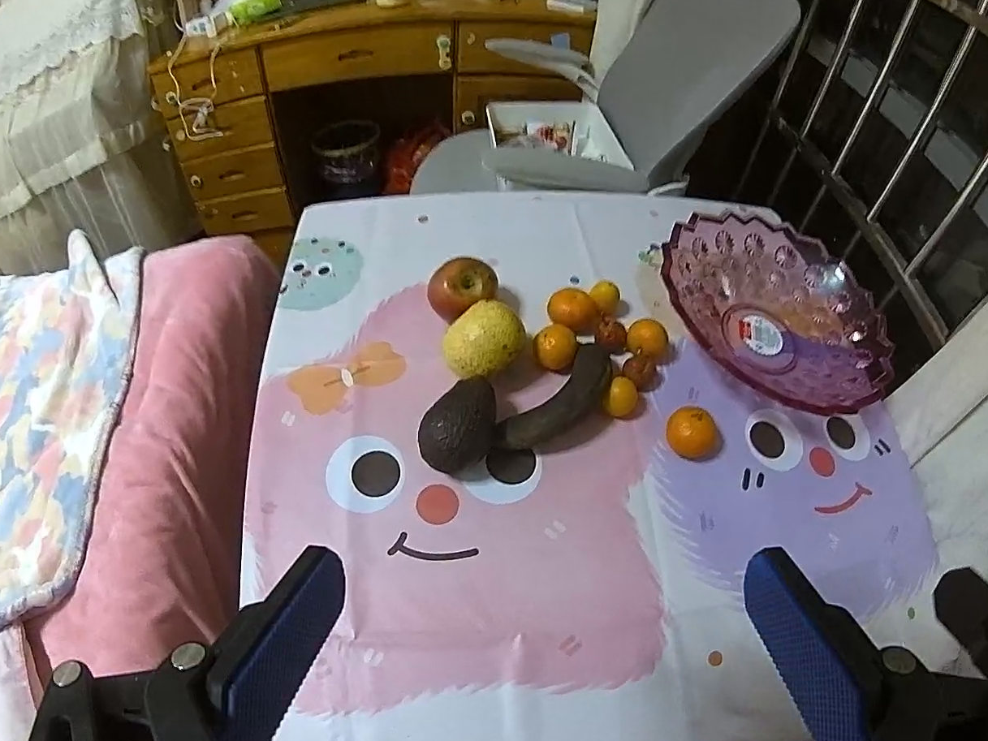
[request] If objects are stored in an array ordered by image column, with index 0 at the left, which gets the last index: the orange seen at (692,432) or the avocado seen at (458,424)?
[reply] the orange
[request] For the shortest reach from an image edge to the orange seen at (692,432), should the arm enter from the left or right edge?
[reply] right
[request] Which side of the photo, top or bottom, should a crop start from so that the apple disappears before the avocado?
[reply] top
